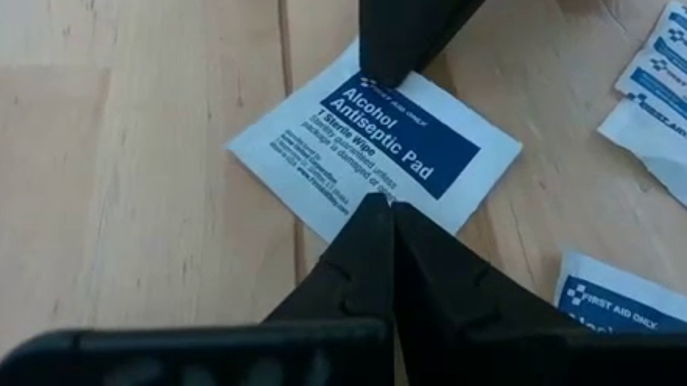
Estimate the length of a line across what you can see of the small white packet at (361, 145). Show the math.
Real span ≈ 5.3 cm
Opposite edges: (293, 93), (463, 222)
Span in pixels = √((463 - 293)² + (222 - 93)²) = 213 px
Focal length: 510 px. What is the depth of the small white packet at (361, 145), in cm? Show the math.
Distance from the camera = focal length · real span / span in pixels = 510 · 5.3 / 213 = 12.7 cm
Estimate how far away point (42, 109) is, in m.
0.119
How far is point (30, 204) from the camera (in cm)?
10.7
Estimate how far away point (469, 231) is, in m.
0.121
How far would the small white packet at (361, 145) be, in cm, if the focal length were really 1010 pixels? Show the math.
Distance from the camera = focal length · real span / span in pixels = 1010 · 5.3 / 213 = 25.1 cm
